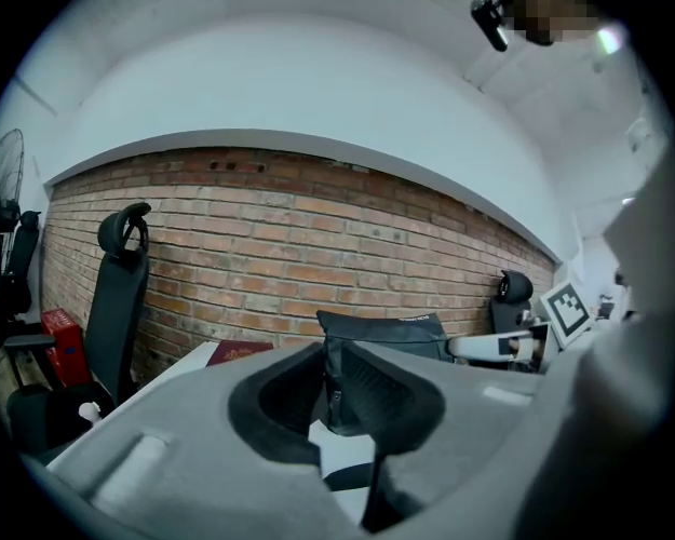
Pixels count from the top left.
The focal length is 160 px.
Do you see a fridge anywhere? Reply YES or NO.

NO

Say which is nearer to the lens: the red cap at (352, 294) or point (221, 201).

Not found

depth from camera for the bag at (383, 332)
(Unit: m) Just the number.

0.310

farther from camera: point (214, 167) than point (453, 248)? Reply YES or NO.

NO

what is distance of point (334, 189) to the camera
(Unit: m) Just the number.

0.540

